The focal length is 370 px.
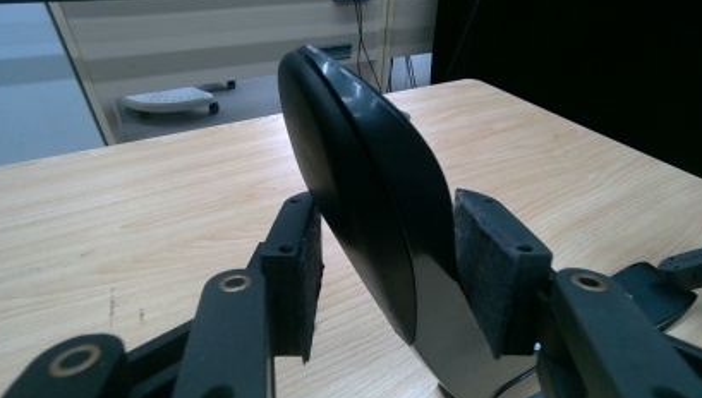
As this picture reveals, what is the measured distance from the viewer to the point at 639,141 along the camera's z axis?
1.113m

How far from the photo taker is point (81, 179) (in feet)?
1.383

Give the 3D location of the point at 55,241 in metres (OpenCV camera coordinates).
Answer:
(-0.276, 0.039, 0.344)

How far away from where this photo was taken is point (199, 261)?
1.082 feet

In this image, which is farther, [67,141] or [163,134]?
[163,134]

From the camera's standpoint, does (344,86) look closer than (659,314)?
Yes

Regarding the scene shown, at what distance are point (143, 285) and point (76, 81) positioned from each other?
46.81 inches

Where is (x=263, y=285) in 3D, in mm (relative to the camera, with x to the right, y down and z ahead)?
(-16, 16, 70)

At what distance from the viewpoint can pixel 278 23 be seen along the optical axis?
4.728 ft

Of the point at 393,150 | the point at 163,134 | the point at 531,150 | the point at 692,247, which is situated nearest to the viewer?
the point at 393,150

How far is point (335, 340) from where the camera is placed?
0.897 feet

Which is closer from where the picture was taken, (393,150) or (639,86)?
(393,150)

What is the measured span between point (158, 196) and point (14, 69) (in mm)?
1079

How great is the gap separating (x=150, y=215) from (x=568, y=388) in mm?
398

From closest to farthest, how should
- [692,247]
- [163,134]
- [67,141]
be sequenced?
[692,247] < [67,141] < [163,134]

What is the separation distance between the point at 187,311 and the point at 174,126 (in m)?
1.706

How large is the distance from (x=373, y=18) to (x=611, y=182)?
1.367 meters

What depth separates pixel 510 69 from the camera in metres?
1.445

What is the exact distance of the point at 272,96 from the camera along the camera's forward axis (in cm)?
208.7

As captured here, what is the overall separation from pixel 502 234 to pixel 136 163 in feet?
1.563

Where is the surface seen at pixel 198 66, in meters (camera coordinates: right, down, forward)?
(-0.574, -0.500, 1.391)

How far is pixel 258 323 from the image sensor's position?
0.060 meters

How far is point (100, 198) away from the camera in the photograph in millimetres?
397
